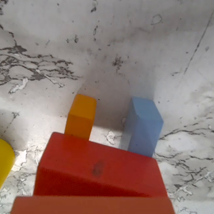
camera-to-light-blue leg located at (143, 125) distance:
119 millimeters
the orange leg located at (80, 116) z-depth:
119 millimeters
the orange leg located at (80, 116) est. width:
14 millimeters
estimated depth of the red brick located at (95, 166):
105 millimeters
